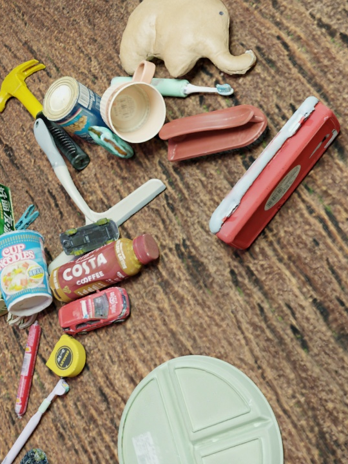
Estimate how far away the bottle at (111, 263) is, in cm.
87.7
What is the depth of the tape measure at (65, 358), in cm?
89.3
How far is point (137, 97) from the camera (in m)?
0.835
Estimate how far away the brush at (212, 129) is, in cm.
80.8
